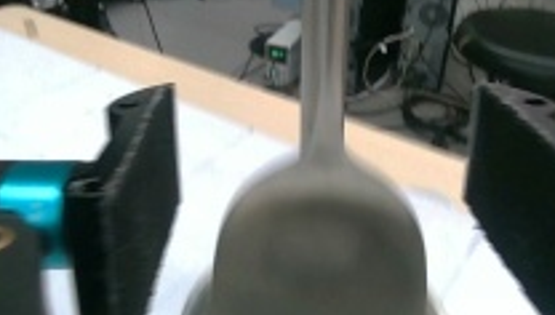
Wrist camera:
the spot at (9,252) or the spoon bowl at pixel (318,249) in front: the spot at (9,252)
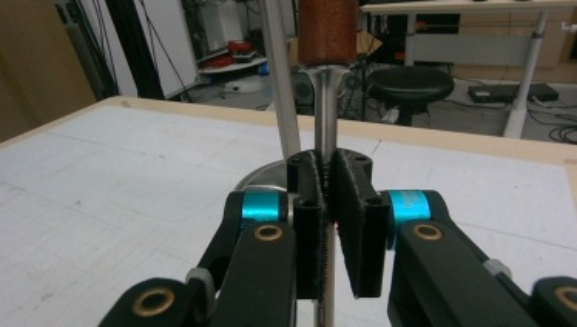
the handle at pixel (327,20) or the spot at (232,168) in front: the handle at pixel (327,20)
